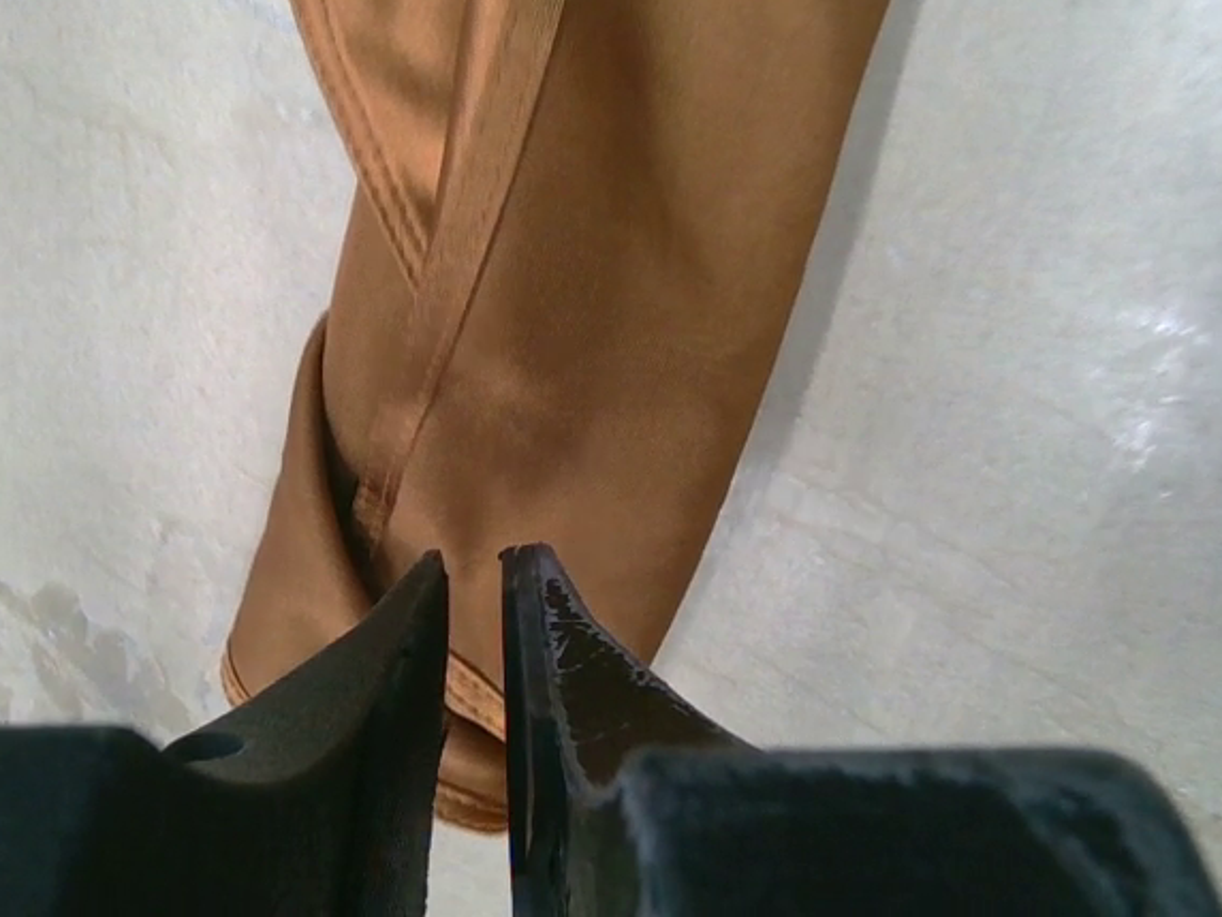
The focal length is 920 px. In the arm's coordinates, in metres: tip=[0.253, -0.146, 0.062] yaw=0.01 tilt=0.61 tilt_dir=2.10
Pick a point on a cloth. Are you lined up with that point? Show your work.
Cloth: at (588, 50)
Where the gripper would land if lowered straight down: (532, 516)
Gap right in the image ≈ 0.008 m
Gap up in the image ≈ 0.079 m
Image right, in the arm's axes = (cos(yaw), sin(yaw)) = (cos(0.01), sin(0.01)) = (1.000, 0.010)
Image up, in the arm's axes = (-sin(yaw), cos(yaw)) = (-0.010, 1.000)
Move = gap right * image right + gap up * image up = 0.008 * (1.000, 0.010) + 0.079 * (-0.010, 1.000) = (0.007, 0.079) m
Target = tip + move = (0.253, -0.146) + (0.007, 0.079) = (0.260, -0.067) m
Length of the move = sqrt(0.007^2 + 0.079^2) = 0.079 m
Lined up (within 0.02 m)? 0.079 >= 0.02, so no
